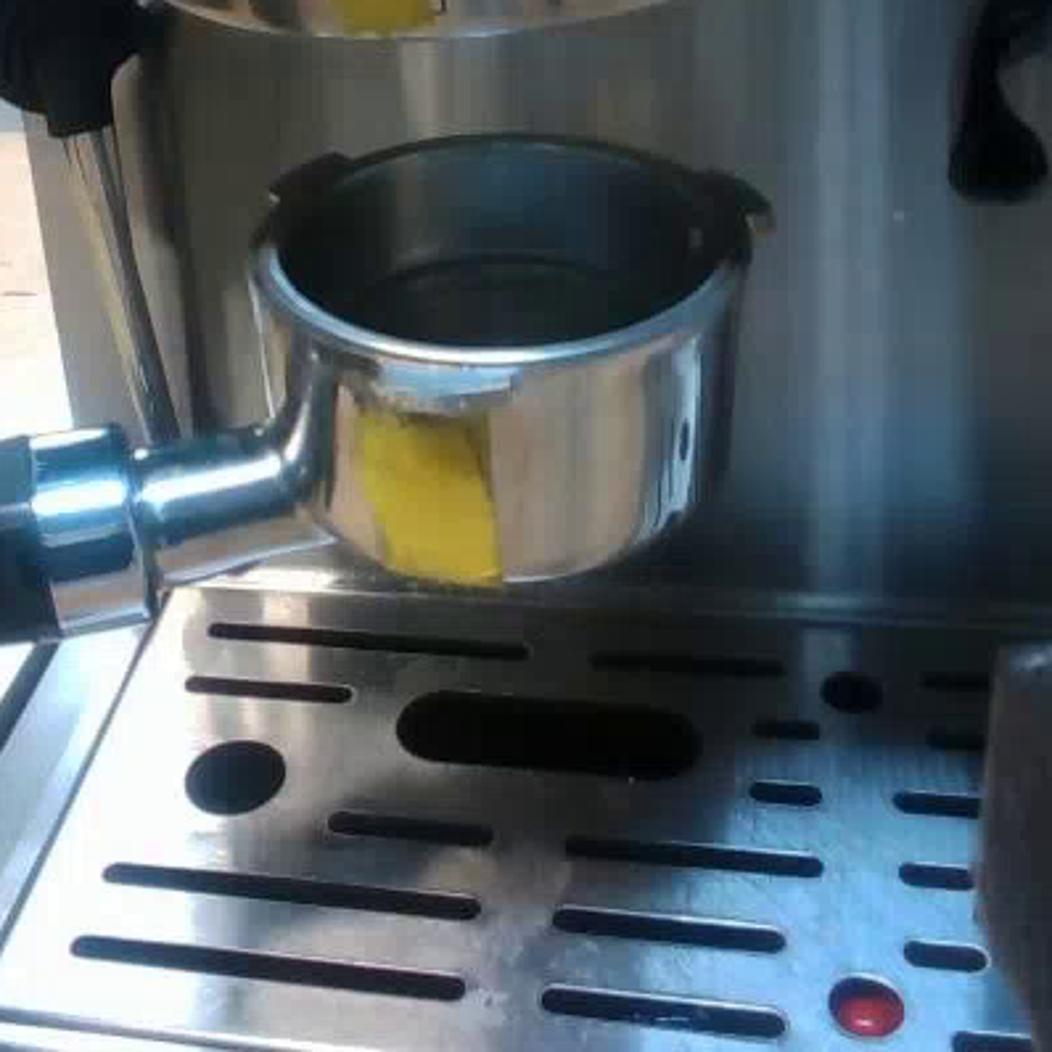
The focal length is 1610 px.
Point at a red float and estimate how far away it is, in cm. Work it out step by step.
Position in the image: (863, 1008)
Edges: (831, 1008), (902, 1008)
Span in pixels = 902 - 831 = 71 px
Actual span ≈ 1.0 cm
Depth = focal length × actual span / span in pixels = 1610 × 1.0 / 71 = 22.7 cm
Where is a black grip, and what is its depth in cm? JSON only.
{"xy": [51, 48], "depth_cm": 27.7}
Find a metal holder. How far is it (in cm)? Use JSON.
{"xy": [500, 405], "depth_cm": 17.9}
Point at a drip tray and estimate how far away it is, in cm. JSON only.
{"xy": [566, 894], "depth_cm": 26.7}
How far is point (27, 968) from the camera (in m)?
0.27
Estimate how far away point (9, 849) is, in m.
0.29
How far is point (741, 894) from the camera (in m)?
0.27
